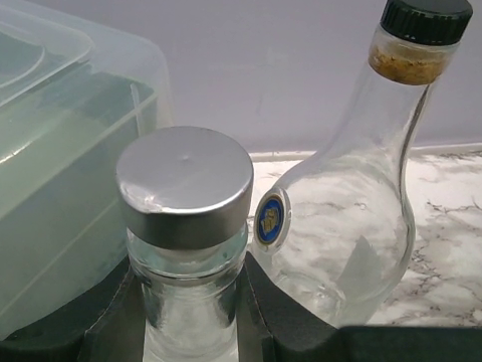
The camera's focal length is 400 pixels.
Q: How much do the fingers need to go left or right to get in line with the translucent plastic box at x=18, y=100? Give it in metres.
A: From here, 0.07 metres to the left.
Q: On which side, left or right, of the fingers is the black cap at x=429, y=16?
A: It's right for the black cap at x=429, y=16.
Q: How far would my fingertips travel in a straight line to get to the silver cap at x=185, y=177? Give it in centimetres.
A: Roughly 6 centimetres.
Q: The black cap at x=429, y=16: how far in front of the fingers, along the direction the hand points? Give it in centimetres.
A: About 5 centimetres along the axis.
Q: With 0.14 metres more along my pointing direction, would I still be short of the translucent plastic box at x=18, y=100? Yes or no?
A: No.
